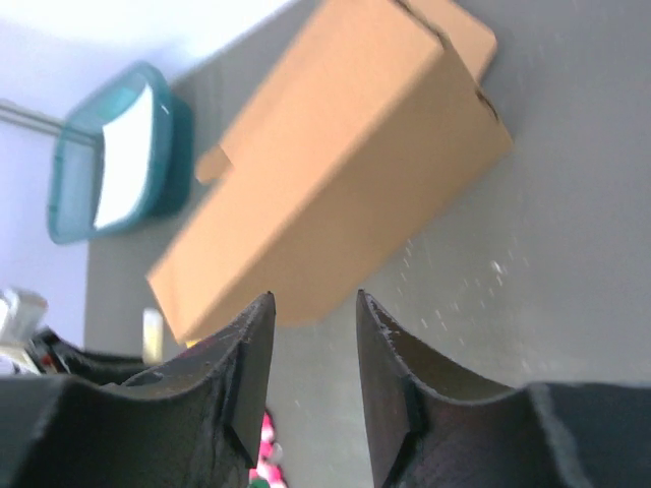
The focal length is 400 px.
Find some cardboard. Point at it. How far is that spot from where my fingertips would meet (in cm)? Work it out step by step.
Where the fingertips would meet: pixel (315, 301), depth ≈ 14.9 cm
Cardboard: pixel (371, 126), depth ≈ 21.3 cm
Forward = object depth − fingertip depth = 21.3 − 14.9 = 6.4 cm
Right of the fingertips ≈ 2.9 cm
Down from the fingertips ≈ -8.5 cm
Straight-line distance = √(forward² + right² + down²) = √(6.4² + 2.9² + (-8.5)²) = 11.0 cm
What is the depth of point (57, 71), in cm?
68.7
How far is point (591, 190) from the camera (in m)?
0.297
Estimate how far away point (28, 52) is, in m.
0.639
